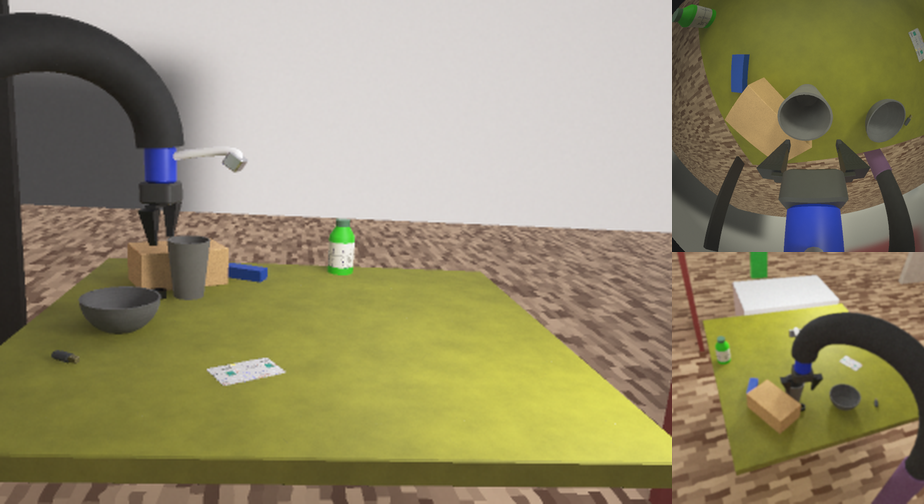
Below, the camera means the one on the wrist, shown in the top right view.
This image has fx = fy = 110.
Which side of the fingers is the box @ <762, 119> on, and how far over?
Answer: Left by 0.09 m
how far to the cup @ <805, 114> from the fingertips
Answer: ~0.07 m
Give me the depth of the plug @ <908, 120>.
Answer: ~0.26 m
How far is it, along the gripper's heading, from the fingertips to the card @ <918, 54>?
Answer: ~0.11 m
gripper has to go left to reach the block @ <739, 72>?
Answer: Yes
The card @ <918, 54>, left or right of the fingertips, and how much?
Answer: Right by 0.27 m
